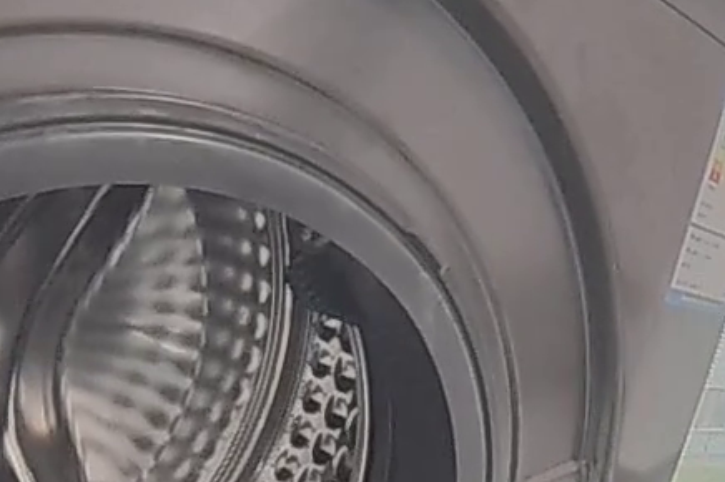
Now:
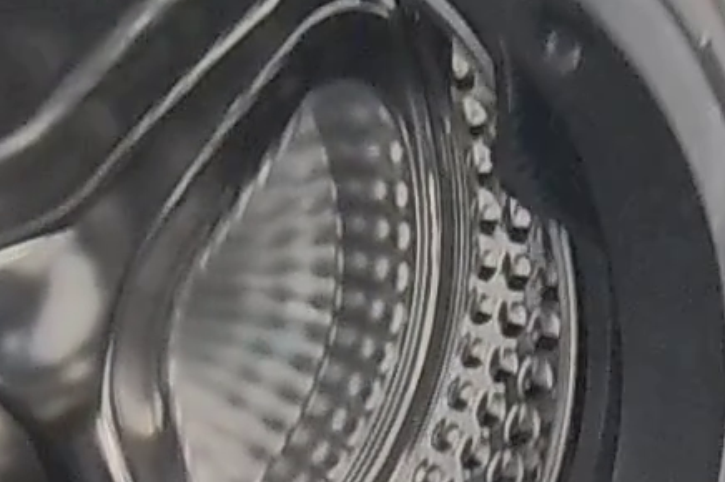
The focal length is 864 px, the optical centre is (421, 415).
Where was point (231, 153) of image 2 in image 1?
[104, 221]
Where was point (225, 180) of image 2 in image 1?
[102, 241]
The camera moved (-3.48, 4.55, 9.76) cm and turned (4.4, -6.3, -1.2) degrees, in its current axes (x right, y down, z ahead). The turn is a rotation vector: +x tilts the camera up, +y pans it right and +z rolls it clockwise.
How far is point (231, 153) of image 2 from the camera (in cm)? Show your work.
In image 1: (104, 221)
Lens distortion: too large to triangulate
Depth by eye ≈ 42.6 cm
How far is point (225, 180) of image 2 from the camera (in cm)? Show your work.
In image 1: (102, 241)
Lens distortion: too large to triangulate
Depth by eye ≈ 42.7 cm
